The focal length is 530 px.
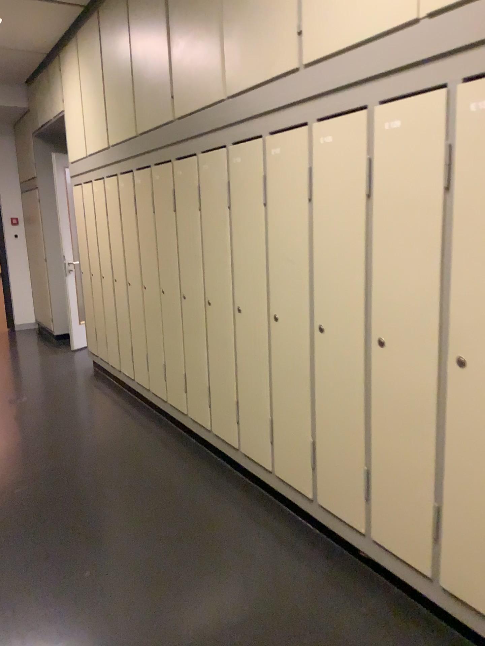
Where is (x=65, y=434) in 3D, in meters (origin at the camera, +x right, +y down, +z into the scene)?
(-1.20, 0.80, 3.63)

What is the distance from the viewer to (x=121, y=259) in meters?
4.19

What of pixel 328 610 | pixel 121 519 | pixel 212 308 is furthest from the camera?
pixel 212 308

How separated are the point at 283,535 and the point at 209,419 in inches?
37.2

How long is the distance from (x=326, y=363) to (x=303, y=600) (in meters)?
0.89

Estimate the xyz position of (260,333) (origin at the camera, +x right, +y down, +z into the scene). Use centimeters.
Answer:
(9, 8, 254)

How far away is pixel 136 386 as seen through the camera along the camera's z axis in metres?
4.27

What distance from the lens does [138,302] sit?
156 inches

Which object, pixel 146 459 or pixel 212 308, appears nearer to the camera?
pixel 212 308

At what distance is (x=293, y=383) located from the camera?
2.37m

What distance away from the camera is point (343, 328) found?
2.05 metres

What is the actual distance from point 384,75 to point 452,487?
1335 millimetres

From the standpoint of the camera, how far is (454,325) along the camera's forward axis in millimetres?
1611

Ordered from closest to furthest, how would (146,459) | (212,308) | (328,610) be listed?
(328,610) → (212,308) → (146,459)

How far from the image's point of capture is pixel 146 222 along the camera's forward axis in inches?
143

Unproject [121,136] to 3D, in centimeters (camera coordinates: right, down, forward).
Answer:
(-85, -128, 379)

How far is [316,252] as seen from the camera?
6.97 ft

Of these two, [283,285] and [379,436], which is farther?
[283,285]

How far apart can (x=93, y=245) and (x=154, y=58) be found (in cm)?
209

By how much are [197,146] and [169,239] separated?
2.17 ft

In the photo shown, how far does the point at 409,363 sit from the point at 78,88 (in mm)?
3957

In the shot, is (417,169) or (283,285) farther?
(283,285)

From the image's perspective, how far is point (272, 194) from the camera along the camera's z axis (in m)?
2.32
